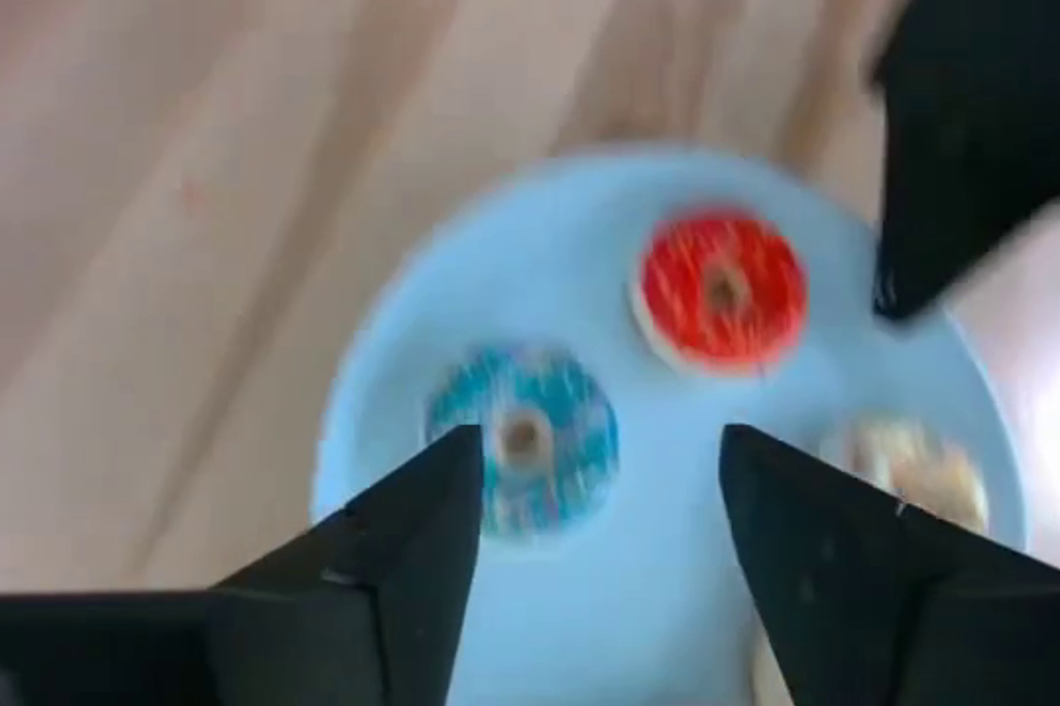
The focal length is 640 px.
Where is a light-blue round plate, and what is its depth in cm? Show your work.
Location: (608, 610)
Edges: (501, 189), (750, 622)
Size in the image = √((750 - 501)² + (622 - 189)²) = 499 px
Actual size ≈ 13.3 cm
Depth = focal length · actual size / size in the image = 640 · 13.3 / 499 = 17.1 cm
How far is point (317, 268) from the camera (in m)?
0.170
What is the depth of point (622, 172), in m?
0.187
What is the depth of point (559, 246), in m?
0.186
